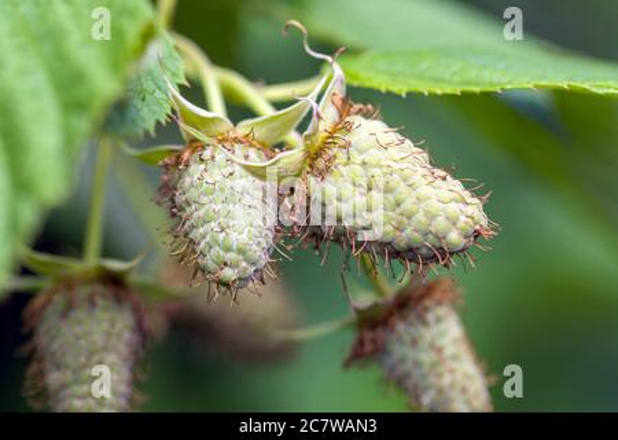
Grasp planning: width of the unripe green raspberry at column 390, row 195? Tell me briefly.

Around 0.5 inches across.

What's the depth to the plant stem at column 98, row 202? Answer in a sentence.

I'd estimate 7.6 inches.

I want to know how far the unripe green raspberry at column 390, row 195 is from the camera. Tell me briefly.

Maybe 6.1 inches.

